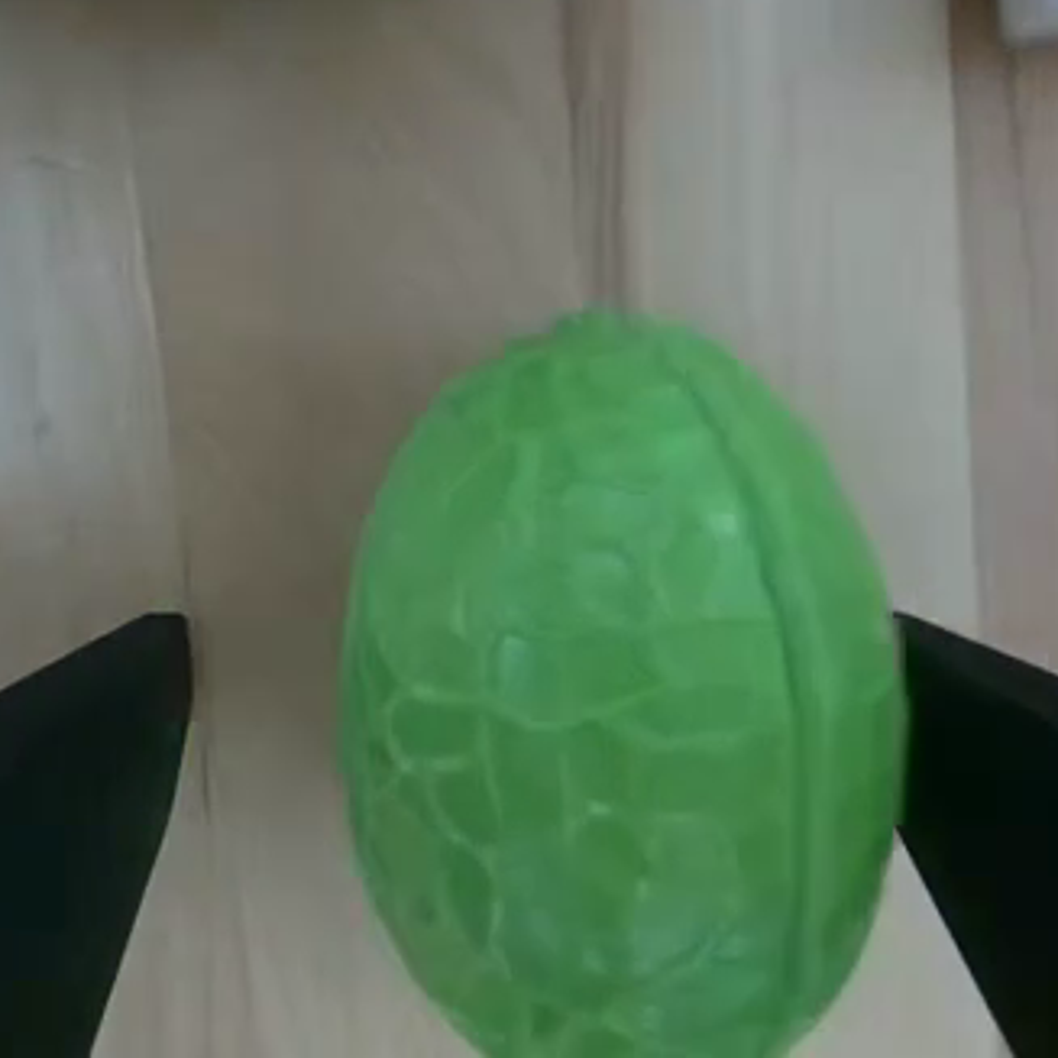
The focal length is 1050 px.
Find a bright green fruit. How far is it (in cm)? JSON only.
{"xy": [622, 739], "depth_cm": 7.7}
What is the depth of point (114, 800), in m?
0.087
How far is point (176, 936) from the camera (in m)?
0.113
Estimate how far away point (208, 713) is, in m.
0.112
